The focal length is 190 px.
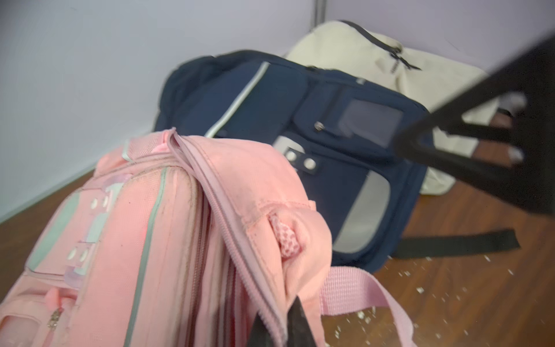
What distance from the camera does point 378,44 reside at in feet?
1.320

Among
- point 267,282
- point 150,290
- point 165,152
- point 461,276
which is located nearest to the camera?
point 267,282

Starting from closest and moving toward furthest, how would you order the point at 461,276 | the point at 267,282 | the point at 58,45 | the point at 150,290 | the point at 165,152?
the point at 267,282 → the point at 150,290 → the point at 165,152 → the point at 461,276 → the point at 58,45

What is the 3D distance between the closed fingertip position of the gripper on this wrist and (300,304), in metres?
0.023

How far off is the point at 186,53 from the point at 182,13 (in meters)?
0.065

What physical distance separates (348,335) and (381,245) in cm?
9.8

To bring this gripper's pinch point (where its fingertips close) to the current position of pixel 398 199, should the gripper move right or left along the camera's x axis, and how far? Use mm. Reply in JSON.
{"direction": "right", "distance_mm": 146}

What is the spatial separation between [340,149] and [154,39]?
395 millimetres

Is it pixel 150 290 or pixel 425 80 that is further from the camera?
pixel 425 80

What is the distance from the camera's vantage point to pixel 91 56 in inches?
12.77

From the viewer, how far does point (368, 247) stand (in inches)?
8.42

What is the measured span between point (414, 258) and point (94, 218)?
34.5cm

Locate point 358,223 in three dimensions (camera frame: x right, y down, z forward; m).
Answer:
(0.096, 0.051, 0.226)

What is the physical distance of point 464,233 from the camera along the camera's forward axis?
248mm

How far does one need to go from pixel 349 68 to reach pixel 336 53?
4.3 cm

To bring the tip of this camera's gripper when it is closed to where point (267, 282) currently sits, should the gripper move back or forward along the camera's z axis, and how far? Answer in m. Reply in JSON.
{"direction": "back", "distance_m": 0.024}

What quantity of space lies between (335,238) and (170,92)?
370 mm

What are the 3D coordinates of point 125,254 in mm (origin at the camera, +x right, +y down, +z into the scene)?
(-101, 49, 129)

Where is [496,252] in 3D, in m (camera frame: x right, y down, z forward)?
(0.271, 0.087, 0.238)

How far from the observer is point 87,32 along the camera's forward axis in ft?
0.998

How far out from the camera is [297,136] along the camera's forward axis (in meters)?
0.280

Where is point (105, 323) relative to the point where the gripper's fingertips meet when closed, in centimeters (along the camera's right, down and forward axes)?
(-10.4, 3.3, 2.2)

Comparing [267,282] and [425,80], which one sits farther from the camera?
[425,80]

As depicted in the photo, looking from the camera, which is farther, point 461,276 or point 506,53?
point 506,53

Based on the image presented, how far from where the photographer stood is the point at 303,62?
1.272ft

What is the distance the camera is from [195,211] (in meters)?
0.126

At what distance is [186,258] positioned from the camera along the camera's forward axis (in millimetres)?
116
